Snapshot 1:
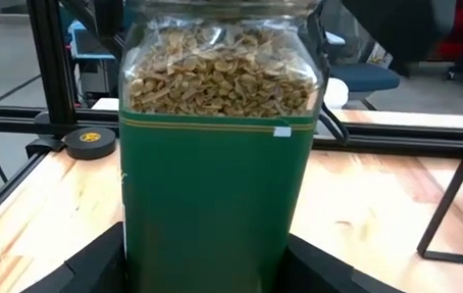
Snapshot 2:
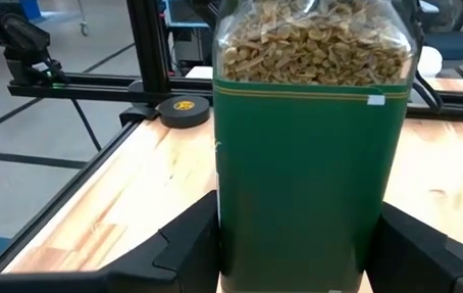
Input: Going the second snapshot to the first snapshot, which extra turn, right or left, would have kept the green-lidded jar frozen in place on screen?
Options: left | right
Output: left
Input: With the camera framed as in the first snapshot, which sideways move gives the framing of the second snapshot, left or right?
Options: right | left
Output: left
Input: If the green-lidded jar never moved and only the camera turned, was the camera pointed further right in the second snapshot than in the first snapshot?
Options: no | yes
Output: no
